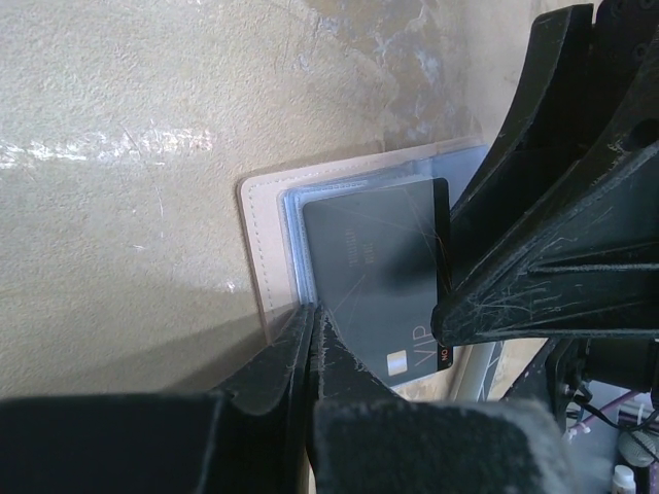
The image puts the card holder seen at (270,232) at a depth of 5.4 inches.
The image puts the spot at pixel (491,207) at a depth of 6.0 inches.
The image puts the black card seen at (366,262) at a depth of 5.9 inches.
